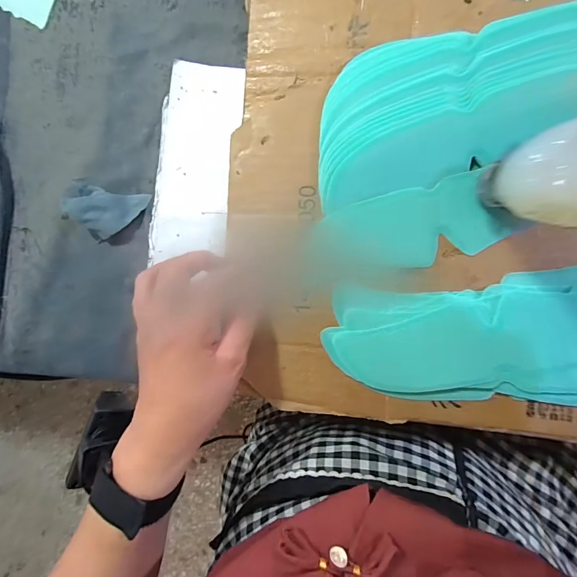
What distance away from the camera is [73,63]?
32.6cm

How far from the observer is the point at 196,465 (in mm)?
1075

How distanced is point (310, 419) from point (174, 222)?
0.28 meters

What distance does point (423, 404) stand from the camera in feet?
0.98

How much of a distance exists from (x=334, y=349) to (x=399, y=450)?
137mm

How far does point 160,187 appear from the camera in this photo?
1.058 ft

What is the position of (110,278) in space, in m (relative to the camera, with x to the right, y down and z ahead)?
(-0.169, -0.011, 0.327)

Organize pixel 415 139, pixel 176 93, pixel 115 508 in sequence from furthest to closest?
1. pixel 176 93
2. pixel 415 139
3. pixel 115 508

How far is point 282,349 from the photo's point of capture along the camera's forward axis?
307 millimetres

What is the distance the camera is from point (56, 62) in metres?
0.33

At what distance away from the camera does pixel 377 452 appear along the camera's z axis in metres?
0.34

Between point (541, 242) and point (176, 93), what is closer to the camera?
point (541, 242)

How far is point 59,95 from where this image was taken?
0.33 meters

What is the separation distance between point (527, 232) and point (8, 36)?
52.0 centimetres

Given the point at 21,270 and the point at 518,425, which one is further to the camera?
the point at 21,270

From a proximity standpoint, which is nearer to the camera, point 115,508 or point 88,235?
point 115,508

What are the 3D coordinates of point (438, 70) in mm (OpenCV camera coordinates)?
(114, -167, 260)

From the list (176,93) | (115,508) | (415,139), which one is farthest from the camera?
(176,93)

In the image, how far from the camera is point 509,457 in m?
0.39

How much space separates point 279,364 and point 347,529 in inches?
4.76

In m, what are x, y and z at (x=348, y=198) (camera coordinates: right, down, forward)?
(0.050, -0.075, 0.289)

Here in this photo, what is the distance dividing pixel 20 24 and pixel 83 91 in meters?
0.10

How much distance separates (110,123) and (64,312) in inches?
7.39
